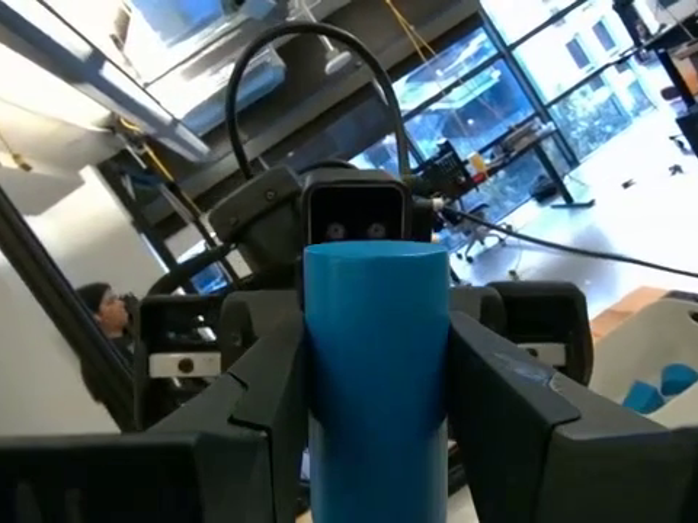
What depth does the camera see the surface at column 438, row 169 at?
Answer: Somewhere near 428.7 cm.
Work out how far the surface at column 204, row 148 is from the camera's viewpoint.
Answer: Close to 414.0 cm.
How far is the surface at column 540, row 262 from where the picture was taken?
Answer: Its depth is about 371.3 cm.
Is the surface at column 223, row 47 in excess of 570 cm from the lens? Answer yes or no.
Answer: No
